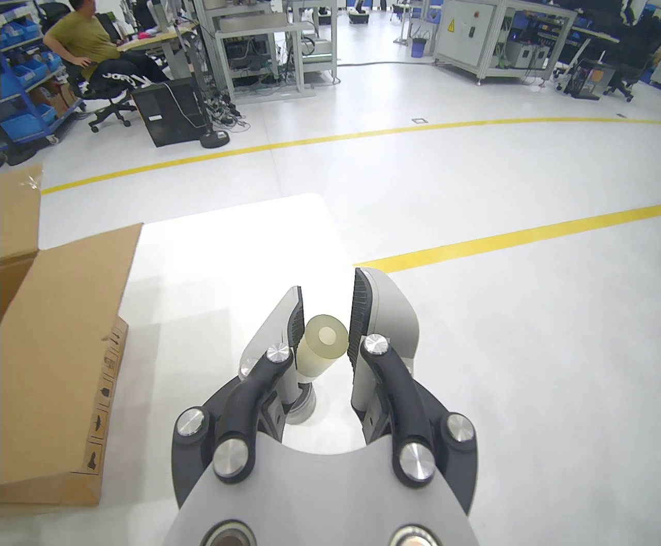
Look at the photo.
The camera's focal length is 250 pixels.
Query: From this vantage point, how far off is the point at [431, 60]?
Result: Its depth is about 353.0 cm.
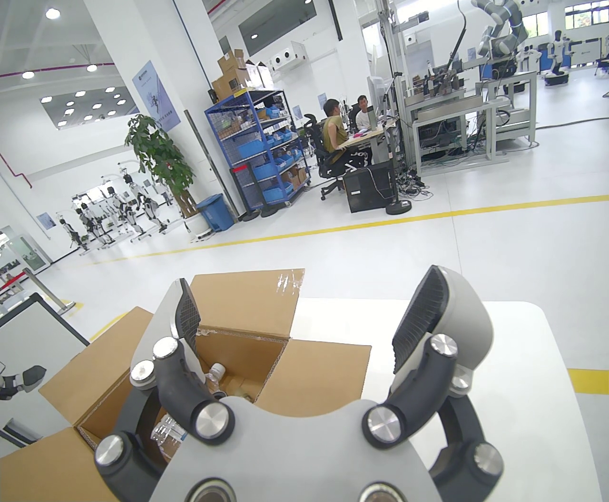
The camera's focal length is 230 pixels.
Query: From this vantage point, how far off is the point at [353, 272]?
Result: Its depth is about 172.1 cm.
